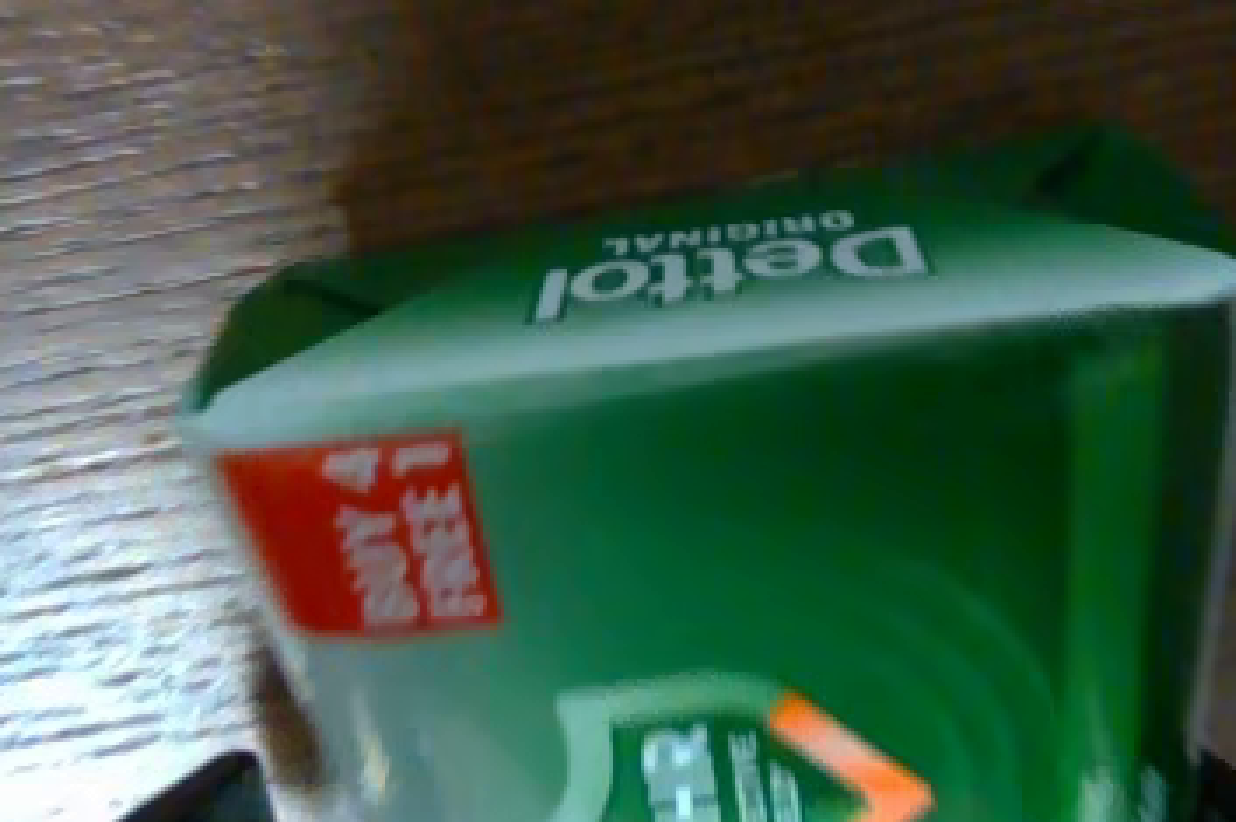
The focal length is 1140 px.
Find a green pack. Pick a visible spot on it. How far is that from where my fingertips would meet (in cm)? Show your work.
Where the fingertips would meet: pixel (711, 810), depth ≈ 9.5 cm
Green pack: pixel (726, 480), depth ≈ 5.6 cm
Forward = object depth - fingertip depth = 5.6 - 9.5 = -3.9 cm
Right of the fingertips ≈ 0.1 cm
Down from the fingertips ≈ -3.0 cm
Total distance = sqrt(forward^2 + right^2 + down^2) = sqrt((-3.9)^2 + 0.1^2 + (-3.0)^2) = 4.9 cm
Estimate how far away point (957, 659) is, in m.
0.06
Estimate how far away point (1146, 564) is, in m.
0.06
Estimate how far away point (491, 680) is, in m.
0.06
